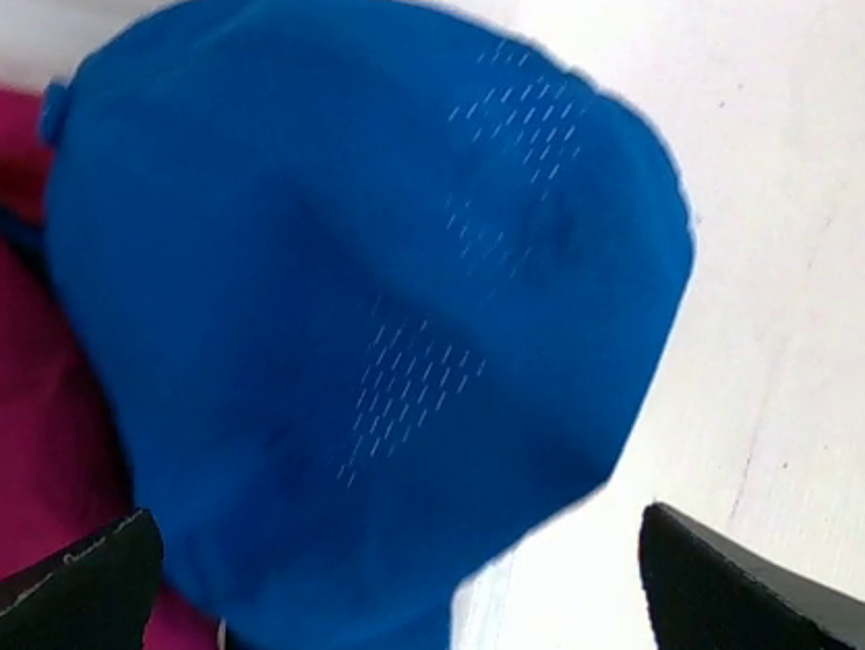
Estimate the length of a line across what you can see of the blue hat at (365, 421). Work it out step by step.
True size ≈ 12.5 cm
Edge pixels: (134, 495), (669, 326)
Size in the image = √((669 - 134)² + (495 - 326)²) = 561 px
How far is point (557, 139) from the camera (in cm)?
15.9
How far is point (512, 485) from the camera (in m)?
0.155
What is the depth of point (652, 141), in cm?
18.0
